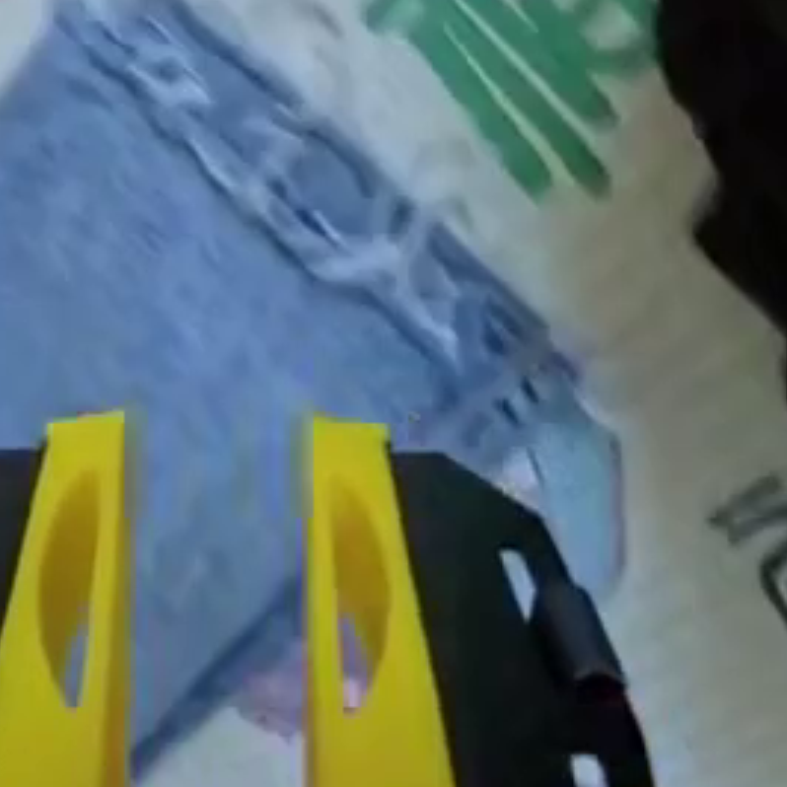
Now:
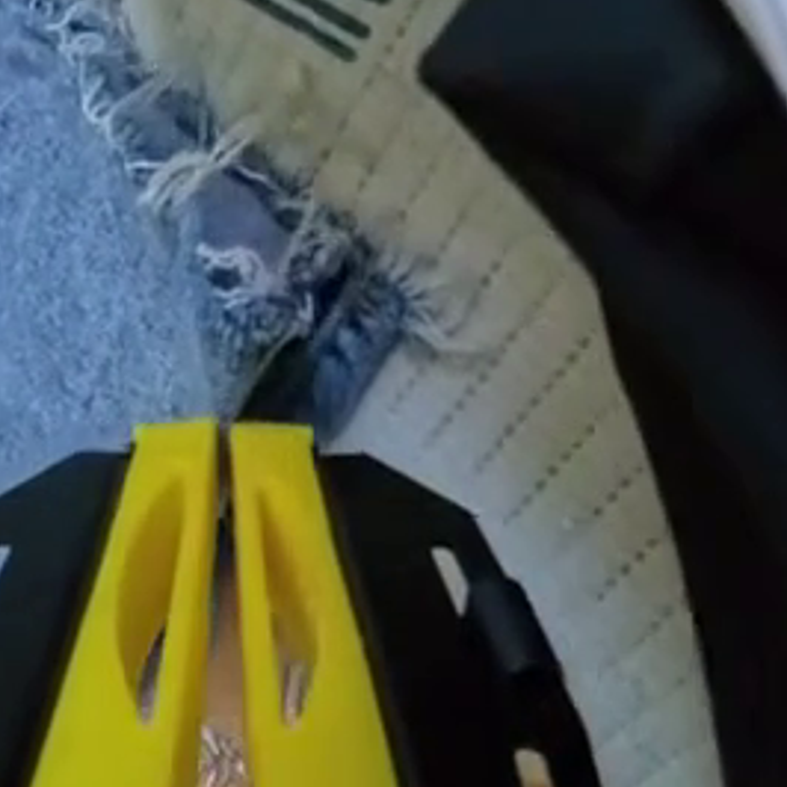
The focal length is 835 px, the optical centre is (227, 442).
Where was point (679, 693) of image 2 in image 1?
out of view
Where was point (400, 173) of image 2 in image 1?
out of view
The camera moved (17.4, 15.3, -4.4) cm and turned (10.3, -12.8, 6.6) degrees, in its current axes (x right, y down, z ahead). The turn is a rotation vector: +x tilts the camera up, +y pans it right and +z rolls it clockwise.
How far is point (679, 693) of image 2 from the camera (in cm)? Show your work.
Same point in image 1: out of view, so can't triangulate
Depth by eye ≈ 14.8 cm
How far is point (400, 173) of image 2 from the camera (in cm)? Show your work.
Same point in image 1: out of view, so can't triangulate
Depth by eye ≈ 16.8 cm
